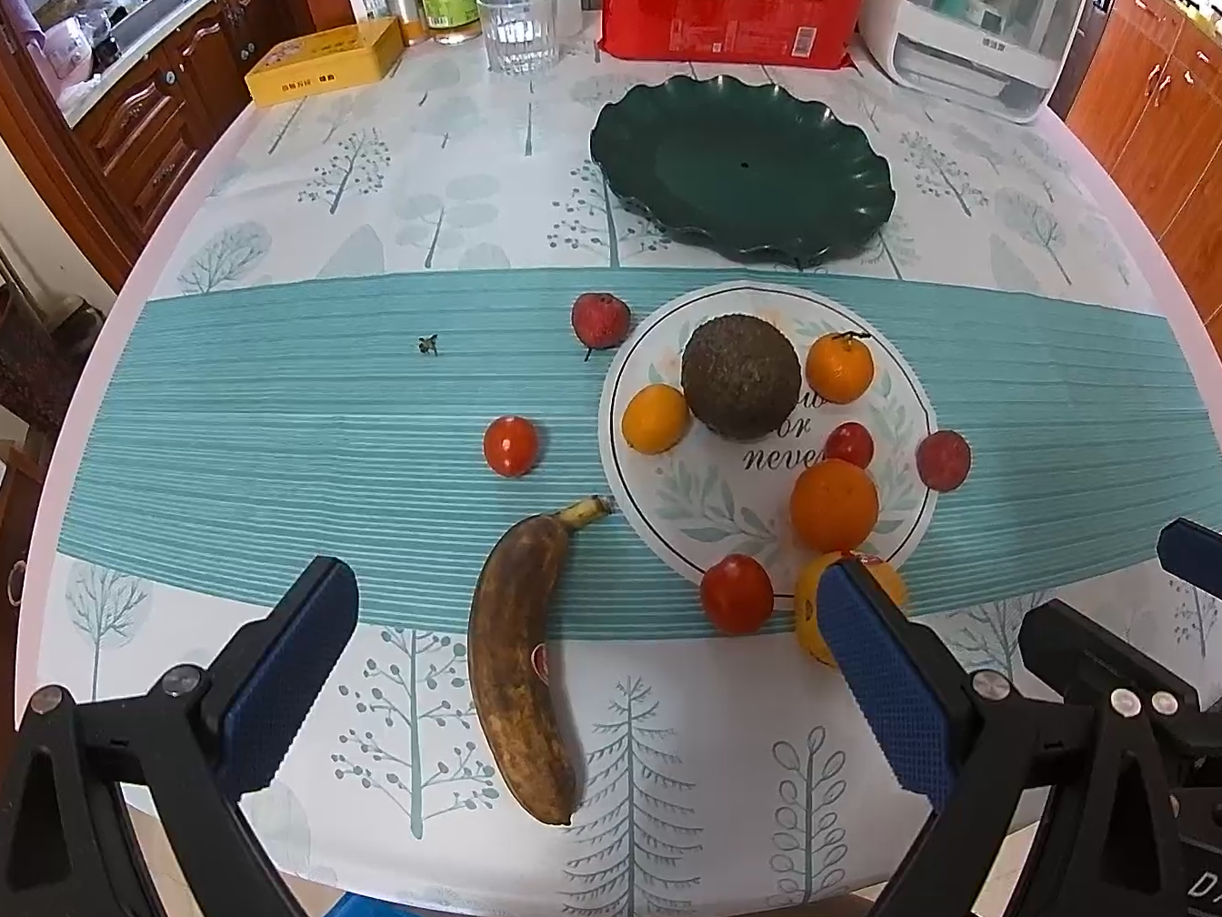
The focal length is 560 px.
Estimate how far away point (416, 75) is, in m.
0.530
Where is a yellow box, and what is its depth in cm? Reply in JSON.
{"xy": [354, 55], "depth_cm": 49.9}
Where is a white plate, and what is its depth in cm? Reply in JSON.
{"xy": [712, 498], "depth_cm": 27.9}
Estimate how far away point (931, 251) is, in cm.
36.6
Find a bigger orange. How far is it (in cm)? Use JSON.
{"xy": [834, 498], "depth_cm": 24.0}
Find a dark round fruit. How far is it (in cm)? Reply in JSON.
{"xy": [737, 367], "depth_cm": 25.7}
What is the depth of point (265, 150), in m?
0.479
